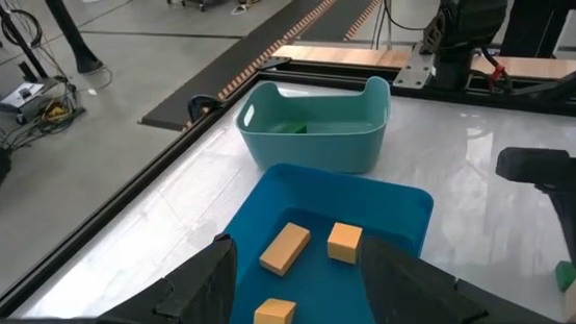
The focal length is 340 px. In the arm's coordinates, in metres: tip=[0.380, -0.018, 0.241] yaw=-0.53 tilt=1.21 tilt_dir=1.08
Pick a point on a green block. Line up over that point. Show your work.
Green block: at (568, 272)
Where the gripper would land: below the image
Offset right in the image ≈ 0.247 m
Offset up in the image ≈ 0.115 m
Image right, in the arm's axes = (cos(yaw), sin(yaw)) = (cos(-0.53), sin(-0.53)) = (0.863, -0.506)
Image up, in the arm's axes = (-sin(yaw), cos(yaw)) = (0.506, 0.863)
Move = offset right · image right + offset up · image up = 0.247 · (0.863, -0.506) + 0.115 · (0.506, 0.863) = (0.271, -0.026) m
Goal = tip + move = (0.380, -0.018) + (0.271, -0.026) = (0.651, -0.044) m
Length of the move = √(0.271² + (-0.026)²) = 0.272 m
Lined up to begin with (within 0.02 m)? 0.272 ≥ 0.02, so no
